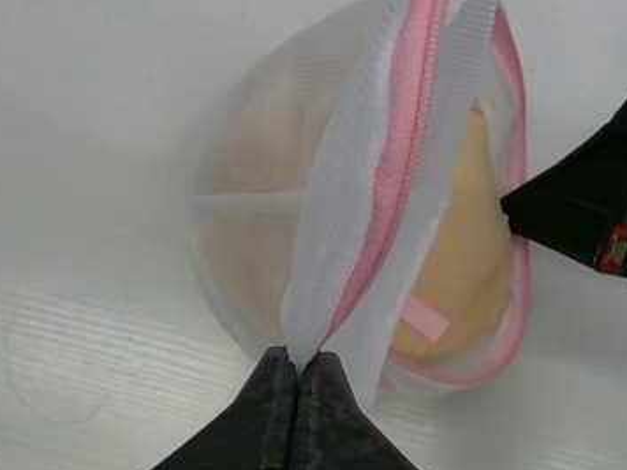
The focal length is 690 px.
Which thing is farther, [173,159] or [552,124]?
[552,124]

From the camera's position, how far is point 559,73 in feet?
1.45

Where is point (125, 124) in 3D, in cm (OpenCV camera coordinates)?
(-10.1, -5.9, 38.1)

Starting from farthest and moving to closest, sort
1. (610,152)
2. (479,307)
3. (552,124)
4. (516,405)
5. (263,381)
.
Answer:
(552,124) → (516,405) → (479,307) → (610,152) → (263,381)

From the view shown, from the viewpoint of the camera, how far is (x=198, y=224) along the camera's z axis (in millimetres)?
370

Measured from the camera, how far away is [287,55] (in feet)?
1.32

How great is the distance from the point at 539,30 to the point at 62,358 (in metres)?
0.35

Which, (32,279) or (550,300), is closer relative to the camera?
(32,279)

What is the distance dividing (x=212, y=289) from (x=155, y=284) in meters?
0.03

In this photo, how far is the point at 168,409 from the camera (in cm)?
33.7

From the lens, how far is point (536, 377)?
0.37 meters

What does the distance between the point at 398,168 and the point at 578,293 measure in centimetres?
30.7

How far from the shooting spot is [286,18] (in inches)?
16.49

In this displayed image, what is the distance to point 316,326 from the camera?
0.13m

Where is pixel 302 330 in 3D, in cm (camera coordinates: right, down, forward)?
(-0.2, 1.9, 13.6)

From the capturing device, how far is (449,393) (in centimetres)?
36.3

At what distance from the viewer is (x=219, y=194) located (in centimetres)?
37.1

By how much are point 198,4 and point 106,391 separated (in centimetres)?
22.6

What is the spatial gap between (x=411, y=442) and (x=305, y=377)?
0.25m

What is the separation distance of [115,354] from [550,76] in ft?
1.02

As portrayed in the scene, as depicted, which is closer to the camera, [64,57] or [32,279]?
[32,279]

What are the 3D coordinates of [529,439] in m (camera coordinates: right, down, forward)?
(0.117, 0.111, 0.362)

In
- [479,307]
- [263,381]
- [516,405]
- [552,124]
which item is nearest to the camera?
[263,381]
